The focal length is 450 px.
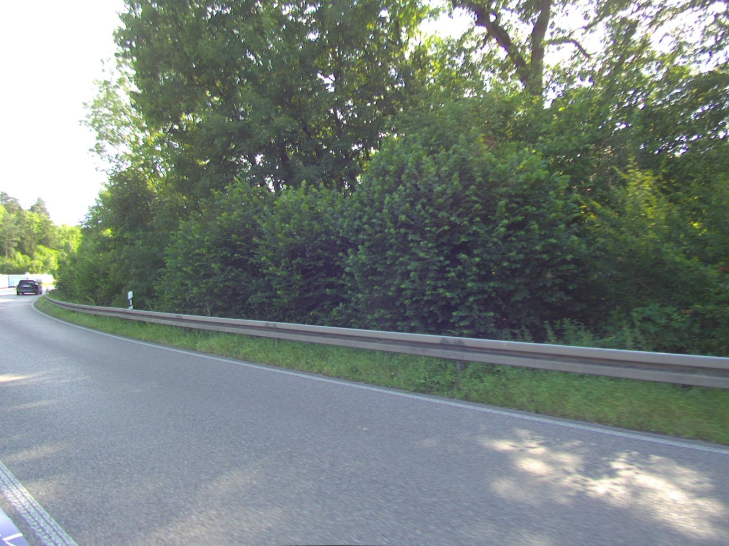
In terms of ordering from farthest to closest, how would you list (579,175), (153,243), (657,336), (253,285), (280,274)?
(153,243) > (253,285) > (579,175) > (280,274) > (657,336)

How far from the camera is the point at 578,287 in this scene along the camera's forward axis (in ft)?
27.3

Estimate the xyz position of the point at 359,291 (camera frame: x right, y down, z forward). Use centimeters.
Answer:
(-13, 41, 1033)

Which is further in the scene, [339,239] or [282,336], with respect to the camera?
[339,239]

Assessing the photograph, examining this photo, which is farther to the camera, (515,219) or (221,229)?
(221,229)

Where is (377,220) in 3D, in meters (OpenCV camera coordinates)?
(0.24, -0.98, 8.86)

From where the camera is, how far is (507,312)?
31.6 feet

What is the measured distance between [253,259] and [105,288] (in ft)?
44.1

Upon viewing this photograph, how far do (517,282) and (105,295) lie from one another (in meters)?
19.8

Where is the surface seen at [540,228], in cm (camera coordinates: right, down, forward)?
(298, -74, 793)

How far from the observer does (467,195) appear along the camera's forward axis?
902 centimetres

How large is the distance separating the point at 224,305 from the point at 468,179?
7379 millimetres

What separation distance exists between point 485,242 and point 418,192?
1620 millimetres

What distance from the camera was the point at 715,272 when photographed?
7.99 m

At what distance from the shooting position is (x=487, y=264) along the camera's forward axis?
331 inches

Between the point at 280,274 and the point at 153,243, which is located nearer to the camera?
the point at 280,274

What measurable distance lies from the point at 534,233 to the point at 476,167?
4.96 ft

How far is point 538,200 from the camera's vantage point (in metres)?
8.90

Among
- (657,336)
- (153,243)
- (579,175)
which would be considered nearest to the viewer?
(657,336)

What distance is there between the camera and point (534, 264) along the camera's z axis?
27.5 ft

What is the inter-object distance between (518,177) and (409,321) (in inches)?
131

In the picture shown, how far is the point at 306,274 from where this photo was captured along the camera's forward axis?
11.0 m

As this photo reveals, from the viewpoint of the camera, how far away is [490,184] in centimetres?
846
